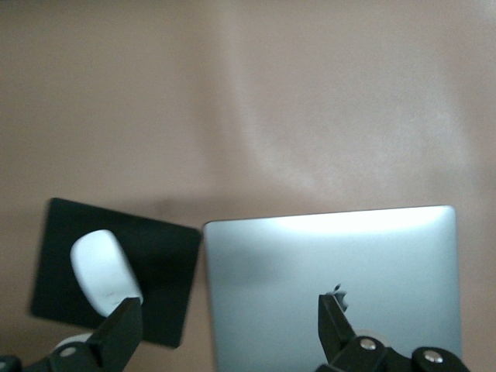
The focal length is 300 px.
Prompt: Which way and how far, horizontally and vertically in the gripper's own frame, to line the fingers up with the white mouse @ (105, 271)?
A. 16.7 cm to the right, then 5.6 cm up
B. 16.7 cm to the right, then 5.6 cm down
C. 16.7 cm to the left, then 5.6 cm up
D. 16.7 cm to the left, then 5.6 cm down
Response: D.

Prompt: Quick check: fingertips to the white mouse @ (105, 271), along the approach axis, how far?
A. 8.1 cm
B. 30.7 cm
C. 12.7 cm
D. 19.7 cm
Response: D.

